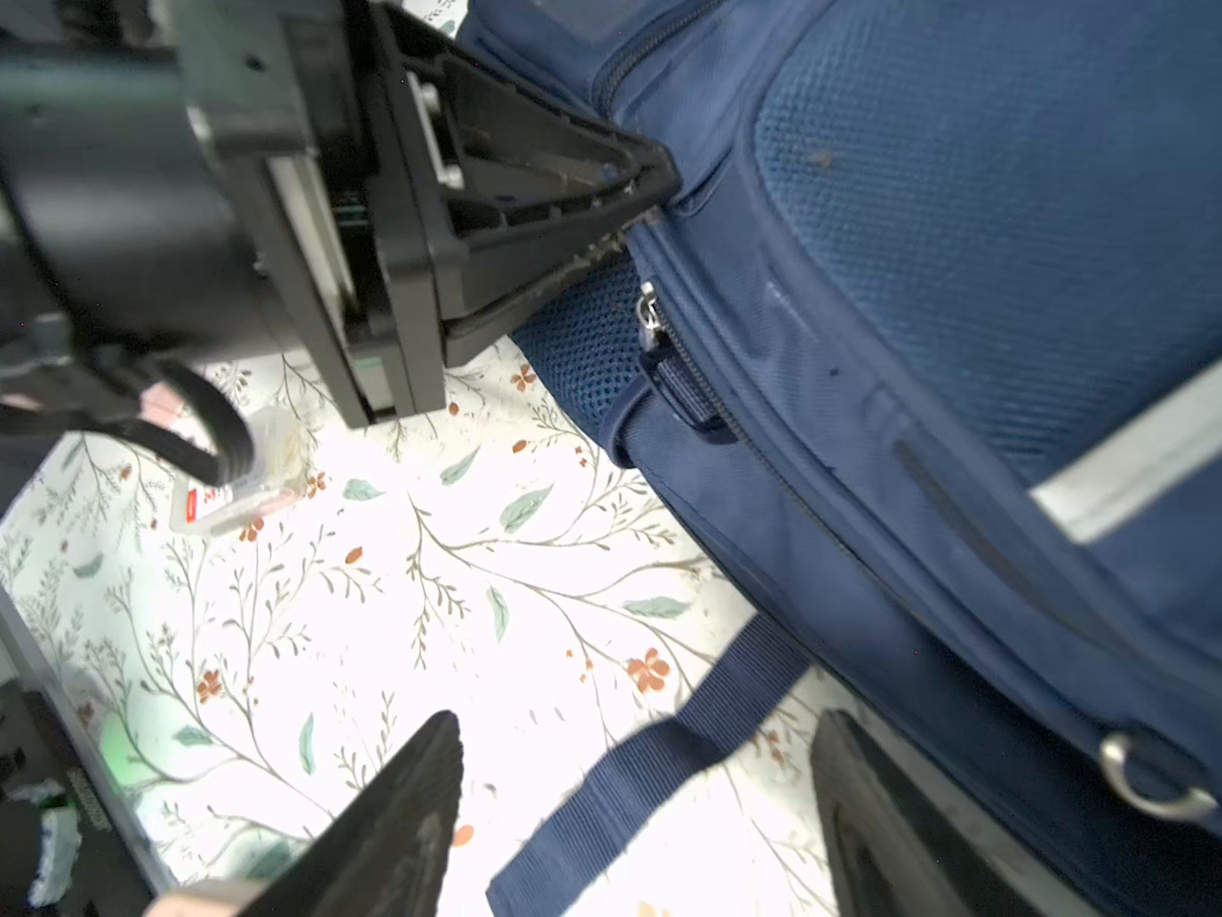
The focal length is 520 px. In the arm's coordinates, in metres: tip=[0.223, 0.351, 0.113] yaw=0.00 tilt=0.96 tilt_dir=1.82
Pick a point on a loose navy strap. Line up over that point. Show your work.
Loose navy strap: at (673, 763)
Where the gripper would land: (729, 725)
Gap right in the image: about -0.020 m
Gap up in the image: about -0.011 m
Image right, in the arm's axes = (cos(yaw), sin(yaw)) = (cos(0.00), sin(0.00)) = (1.000, 0.000)
Image up, in the arm's axes = (-sin(yaw), cos(yaw)) = (0.000, 1.000)
Move = gap right * image right + gap up * image up = -0.020 * (1.000, 0.000) + (-0.011) * (0.000, 1.000) = (-0.020, -0.011) m
New position = tip + move = (0.223, 0.351) + (-0.020, -0.011) = (0.203, 0.340) m
Distance to move = sqrt((-0.020)^2 + (-0.011)^2) = 0.023 m
Lined up before the move (within 0.02 m)? 0.023 >= 0.02, so no
